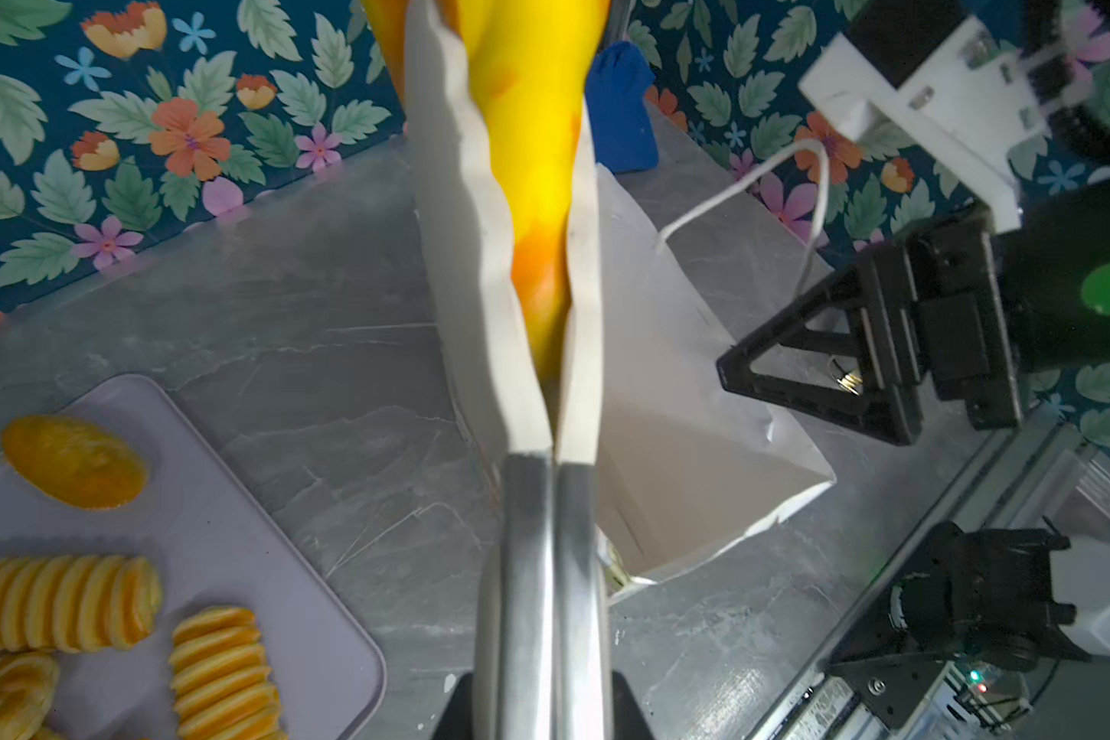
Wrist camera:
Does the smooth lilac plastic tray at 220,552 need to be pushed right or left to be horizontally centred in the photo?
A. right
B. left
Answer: A. right
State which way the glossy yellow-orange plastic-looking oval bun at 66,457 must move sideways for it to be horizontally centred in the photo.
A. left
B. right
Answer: B. right
